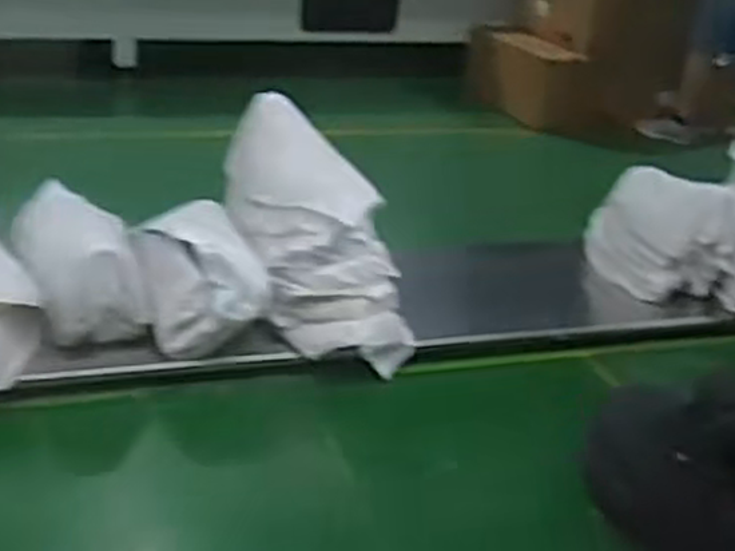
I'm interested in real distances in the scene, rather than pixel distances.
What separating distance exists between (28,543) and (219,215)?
368 millimetres

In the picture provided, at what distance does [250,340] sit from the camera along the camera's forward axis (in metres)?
0.99

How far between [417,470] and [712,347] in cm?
41.3

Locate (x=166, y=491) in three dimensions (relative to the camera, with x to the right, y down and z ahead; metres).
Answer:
(-0.182, 0.193, 0.901)

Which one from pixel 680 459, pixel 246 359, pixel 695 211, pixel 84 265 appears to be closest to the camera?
pixel 680 459

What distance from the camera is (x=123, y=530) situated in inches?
36.47

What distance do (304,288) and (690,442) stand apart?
0.39 meters

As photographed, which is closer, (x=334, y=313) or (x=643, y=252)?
(x=334, y=313)

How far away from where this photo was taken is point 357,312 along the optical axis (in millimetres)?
946

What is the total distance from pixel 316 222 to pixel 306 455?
22.0cm

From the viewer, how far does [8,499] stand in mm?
931

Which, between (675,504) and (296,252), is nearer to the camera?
(675,504)

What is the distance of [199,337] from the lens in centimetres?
94.7

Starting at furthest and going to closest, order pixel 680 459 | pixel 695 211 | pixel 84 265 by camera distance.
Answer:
pixel 695 211 > pixel 84 265 > pixel 680 459

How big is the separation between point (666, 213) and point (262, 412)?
1.723 feet

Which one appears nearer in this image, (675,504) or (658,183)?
(675,504)

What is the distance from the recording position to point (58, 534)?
932 mm

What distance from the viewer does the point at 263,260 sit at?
0.97 meters

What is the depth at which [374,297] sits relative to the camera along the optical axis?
97.9 cm

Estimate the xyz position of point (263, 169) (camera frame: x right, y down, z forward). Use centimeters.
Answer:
(-11.2, -11.4, 106.5)

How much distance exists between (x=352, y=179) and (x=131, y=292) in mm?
251

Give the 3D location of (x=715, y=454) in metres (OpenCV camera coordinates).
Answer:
(0.250, 0.128, 0.744)

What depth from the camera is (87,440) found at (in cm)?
91.5
